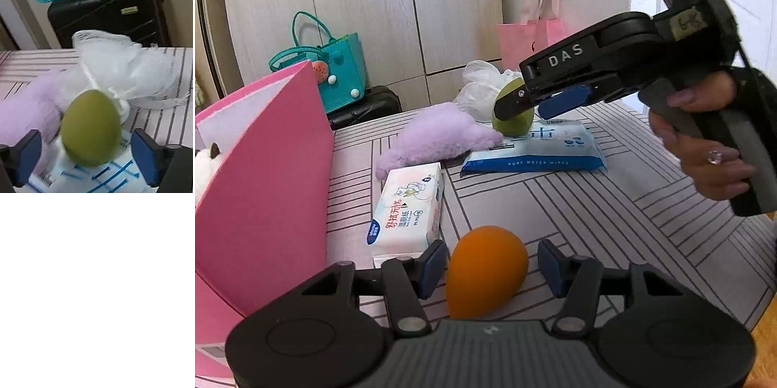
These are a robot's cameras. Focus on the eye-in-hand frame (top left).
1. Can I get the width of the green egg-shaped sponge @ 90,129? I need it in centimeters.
3.5
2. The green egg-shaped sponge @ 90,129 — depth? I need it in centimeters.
13.9
